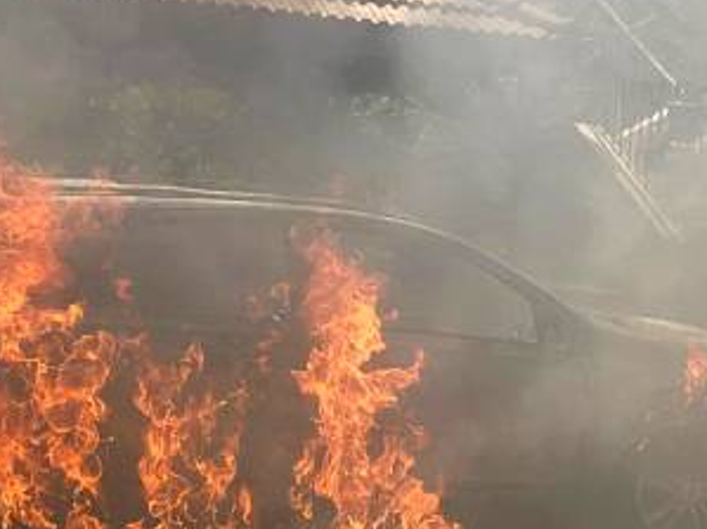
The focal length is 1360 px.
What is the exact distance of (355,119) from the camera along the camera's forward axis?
11.8 meters

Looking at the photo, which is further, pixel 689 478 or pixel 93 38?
pixel 93 38

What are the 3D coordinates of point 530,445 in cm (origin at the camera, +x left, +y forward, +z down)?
(-83, 629, 84)

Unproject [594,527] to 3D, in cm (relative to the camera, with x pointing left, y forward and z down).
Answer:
(-117, 655, 128)

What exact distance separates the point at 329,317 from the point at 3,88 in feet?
15.1

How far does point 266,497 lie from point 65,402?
96 cm

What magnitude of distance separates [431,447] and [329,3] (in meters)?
6.72

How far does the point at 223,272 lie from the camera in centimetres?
597

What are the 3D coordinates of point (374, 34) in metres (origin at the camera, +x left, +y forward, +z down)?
(-0.20, 12.42, -2.10)

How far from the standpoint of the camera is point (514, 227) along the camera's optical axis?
11.1 m

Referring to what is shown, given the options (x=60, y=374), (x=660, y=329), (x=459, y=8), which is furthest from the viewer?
(x=459, y=8)

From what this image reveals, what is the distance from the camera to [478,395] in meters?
6.21

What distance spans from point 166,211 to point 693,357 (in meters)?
2.63

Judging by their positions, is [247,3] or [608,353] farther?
[247,3]

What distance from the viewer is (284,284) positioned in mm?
6010

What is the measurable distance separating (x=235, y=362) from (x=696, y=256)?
6.24 metres

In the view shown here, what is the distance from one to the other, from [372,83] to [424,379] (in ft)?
21.7

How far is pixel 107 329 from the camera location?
5.73 m

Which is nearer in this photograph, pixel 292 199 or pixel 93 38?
pixel 292 199

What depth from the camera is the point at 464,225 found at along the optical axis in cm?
1123

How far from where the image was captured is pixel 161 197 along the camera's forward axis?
6.16 meters

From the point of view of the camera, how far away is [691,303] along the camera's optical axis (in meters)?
10.7

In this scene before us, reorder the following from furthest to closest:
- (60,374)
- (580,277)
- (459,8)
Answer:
(459,8) → (580,277) → (60,374)
